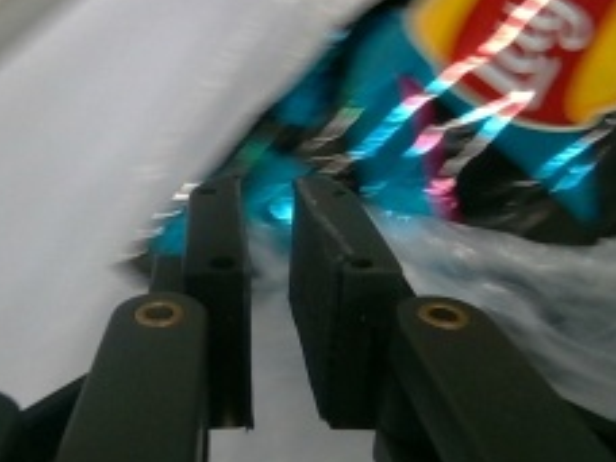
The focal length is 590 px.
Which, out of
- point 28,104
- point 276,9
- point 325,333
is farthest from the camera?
point 276,9

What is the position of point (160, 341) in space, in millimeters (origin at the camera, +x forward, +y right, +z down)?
(67, -17, 13)

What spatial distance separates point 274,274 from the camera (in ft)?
0.56

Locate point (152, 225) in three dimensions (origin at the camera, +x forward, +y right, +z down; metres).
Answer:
(0.179, -0.049, -0.002)

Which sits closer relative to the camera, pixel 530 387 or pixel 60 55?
pixel 530 387

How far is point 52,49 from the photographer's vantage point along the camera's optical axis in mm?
194

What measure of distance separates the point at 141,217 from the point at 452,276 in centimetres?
9.4

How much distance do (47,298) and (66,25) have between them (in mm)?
100

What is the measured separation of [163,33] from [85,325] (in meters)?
0.11

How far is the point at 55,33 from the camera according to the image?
196mm

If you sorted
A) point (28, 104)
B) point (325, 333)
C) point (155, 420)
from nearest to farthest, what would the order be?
point (155, 420)
point (325, 333)
point (28, 104)

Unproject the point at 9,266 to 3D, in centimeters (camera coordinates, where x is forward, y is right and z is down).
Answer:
(16.3, -8.8, 1.0)

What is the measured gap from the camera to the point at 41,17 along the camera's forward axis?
0.20m

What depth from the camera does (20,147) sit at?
178mm

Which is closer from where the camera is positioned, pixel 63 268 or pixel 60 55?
pixel 63 268

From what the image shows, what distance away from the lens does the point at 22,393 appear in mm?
150

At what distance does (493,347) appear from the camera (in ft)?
0.23

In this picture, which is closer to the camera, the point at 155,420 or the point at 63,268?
the point at 155,420

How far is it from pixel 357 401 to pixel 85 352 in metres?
0.10

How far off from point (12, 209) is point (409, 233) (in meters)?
0.12

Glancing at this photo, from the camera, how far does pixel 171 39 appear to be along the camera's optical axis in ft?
0.68

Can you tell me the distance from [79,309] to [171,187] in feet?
0.16

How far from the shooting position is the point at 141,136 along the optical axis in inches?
7.46
